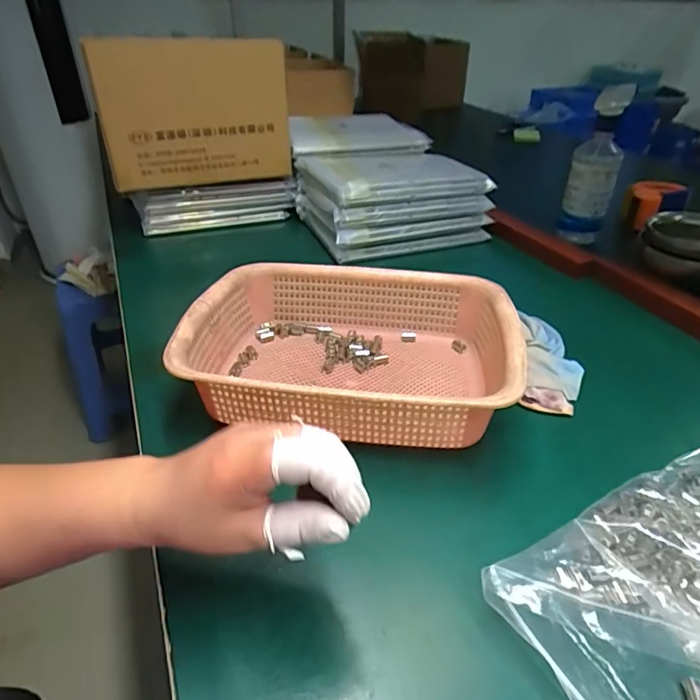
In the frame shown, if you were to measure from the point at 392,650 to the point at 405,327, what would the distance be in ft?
1.126

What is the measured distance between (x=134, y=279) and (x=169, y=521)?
67.5cm

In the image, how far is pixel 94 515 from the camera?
0.273 metres

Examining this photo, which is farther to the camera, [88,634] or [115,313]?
[115,313]

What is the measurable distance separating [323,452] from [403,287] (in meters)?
0.328

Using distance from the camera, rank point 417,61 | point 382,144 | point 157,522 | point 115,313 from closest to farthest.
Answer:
point 157,522 < point 382,144 < point 417,61 < point 115,313

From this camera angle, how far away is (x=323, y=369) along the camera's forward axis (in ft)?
1.648

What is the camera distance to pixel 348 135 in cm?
83.1

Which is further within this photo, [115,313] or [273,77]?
[115,313]

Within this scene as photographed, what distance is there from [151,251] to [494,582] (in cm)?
73.6

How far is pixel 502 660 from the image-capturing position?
0.928ft

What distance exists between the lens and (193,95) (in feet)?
2.310

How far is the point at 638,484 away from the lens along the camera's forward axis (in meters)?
0.376

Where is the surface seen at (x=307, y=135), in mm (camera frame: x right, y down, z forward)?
(-73, -366, 847)

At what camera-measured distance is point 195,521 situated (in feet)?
0.812

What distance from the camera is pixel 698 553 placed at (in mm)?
322

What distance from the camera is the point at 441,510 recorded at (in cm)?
36.8

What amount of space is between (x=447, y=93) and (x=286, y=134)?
2.837 feet

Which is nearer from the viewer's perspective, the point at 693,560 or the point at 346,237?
the point at 693,560

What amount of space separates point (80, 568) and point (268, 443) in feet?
2.479

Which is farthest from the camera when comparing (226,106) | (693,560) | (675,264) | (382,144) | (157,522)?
(382,144)

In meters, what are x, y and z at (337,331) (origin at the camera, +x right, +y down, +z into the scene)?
(-0.014, -0.020, 0.551)

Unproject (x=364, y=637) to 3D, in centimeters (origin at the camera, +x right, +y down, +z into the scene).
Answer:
(0.9, 16.7, 28.7)
